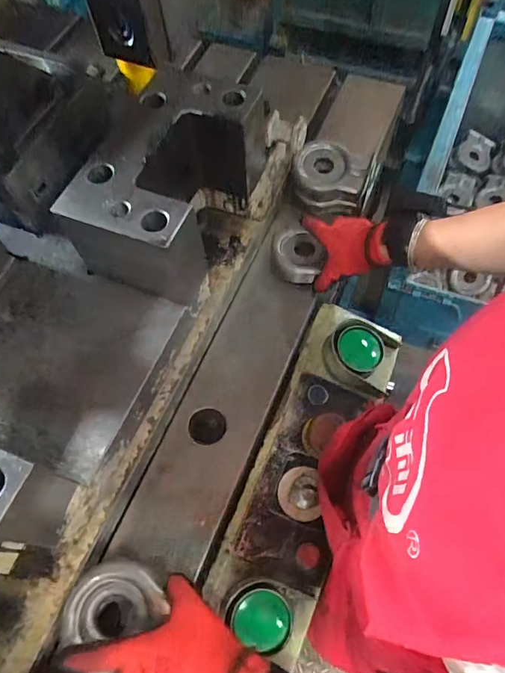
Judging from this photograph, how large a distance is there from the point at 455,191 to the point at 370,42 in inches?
26.02

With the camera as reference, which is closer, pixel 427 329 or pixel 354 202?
pixel 354 202

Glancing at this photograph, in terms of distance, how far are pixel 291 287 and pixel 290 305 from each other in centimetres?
2.8

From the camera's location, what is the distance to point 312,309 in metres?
0.665

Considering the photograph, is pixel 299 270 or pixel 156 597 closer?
pixel 156 597

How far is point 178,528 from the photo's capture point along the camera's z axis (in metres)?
0.521

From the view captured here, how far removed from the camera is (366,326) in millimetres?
638

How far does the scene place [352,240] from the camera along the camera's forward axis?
58.5cm

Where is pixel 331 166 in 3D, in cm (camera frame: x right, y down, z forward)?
(12.3, -25.8, 71.6)

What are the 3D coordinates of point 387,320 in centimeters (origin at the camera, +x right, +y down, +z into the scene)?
(31.1, -3.3, 102.7)

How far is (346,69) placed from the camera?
5.211 feet

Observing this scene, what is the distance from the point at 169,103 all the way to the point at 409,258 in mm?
328

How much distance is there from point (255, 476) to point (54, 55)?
1.868 feet

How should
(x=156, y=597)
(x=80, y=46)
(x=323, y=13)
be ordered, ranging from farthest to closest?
(x=323, y=13)
(x=80, y=46)
(x=156, y=597)

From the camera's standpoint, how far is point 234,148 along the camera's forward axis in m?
0.563

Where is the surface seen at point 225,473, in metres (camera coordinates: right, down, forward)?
(-0.034, 0.177, 0.560)

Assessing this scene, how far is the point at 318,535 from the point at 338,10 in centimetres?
140.9

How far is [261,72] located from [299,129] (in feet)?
1.387

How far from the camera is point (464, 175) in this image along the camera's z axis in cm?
111.4

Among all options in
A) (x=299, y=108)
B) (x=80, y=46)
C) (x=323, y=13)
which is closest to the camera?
(x=80, y=46)

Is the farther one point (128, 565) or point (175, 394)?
point (175, 394)

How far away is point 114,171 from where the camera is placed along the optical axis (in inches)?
19.24

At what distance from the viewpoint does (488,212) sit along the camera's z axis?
0.467 meters
